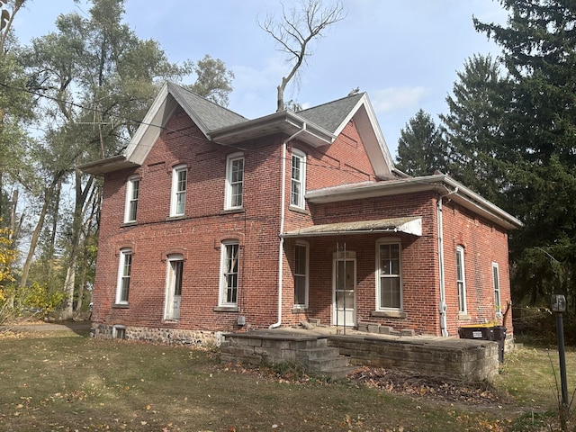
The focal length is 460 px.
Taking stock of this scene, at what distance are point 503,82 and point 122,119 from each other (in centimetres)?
2154

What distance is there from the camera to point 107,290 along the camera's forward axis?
17.1 meters

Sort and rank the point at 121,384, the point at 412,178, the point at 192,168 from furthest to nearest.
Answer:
the point at 192,168 → the point at 412,178 → the point at 121,384

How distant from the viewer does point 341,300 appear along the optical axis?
1313 cm

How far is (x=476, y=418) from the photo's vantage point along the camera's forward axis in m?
6.29

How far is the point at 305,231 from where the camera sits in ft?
40.0

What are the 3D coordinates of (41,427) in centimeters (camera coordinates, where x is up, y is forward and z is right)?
(-249, 536, -289)

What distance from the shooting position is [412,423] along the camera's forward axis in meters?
5.97

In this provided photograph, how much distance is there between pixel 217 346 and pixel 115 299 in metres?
5.84

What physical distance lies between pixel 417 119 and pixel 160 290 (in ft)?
92.7

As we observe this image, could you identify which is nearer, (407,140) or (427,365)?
(427,365)

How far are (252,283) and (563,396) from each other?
8.61 m

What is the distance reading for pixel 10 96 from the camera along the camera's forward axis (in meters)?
21.5

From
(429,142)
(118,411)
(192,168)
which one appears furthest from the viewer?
(429,142)

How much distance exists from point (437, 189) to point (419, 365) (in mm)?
4715

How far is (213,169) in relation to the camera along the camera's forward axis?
584 inches

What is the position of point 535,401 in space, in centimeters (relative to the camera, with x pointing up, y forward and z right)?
(-313, 768, 417)

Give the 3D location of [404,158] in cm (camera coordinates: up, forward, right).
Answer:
(456, 3647, 931)

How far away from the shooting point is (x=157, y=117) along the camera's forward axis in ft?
54.7

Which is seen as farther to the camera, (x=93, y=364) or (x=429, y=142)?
(x=429, y=142)

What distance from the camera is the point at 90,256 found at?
30844 mm

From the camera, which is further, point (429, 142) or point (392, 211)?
point (429, 142)

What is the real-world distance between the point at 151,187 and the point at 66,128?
14344 millimetres
